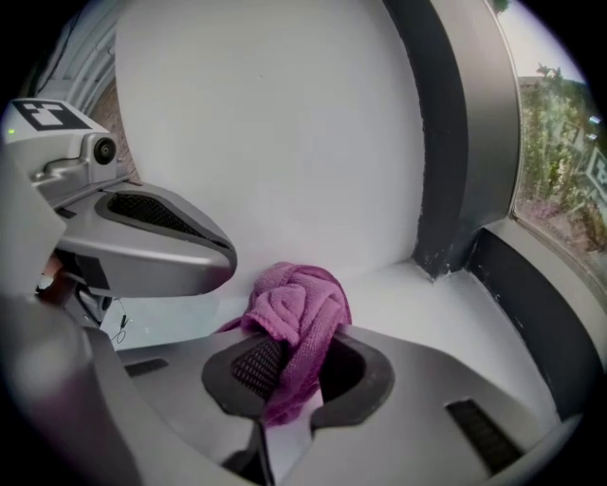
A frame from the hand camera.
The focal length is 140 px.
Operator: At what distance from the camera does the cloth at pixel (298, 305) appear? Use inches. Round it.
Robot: 3 inches
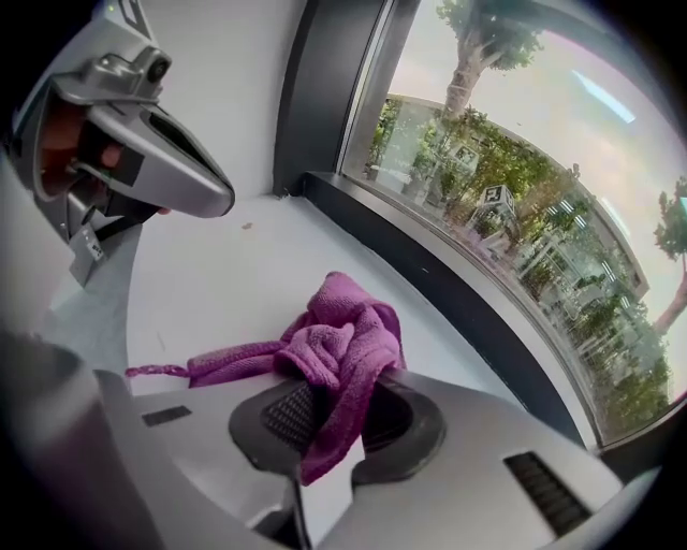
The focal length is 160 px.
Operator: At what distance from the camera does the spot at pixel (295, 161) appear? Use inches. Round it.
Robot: 10 inches
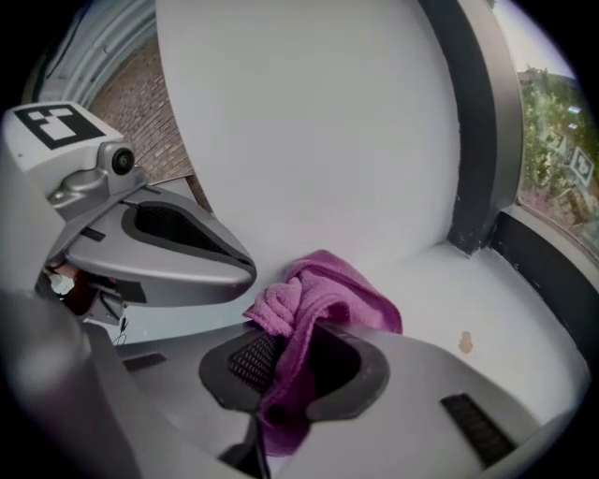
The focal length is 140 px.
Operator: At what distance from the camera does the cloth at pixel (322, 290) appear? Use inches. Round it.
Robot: 4 inches
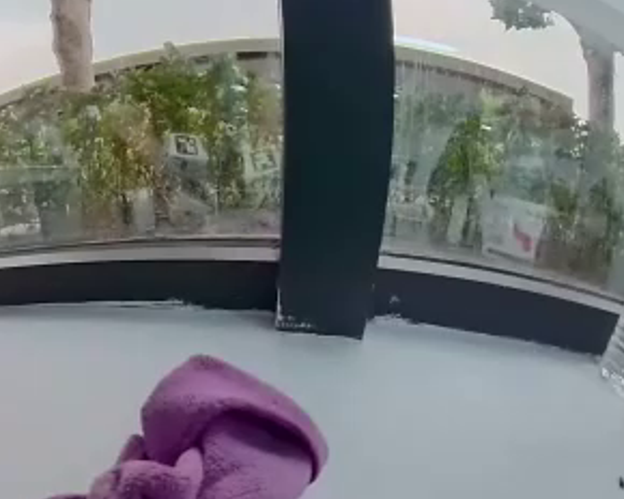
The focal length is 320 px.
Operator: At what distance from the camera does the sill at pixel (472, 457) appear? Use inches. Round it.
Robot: 6 inches
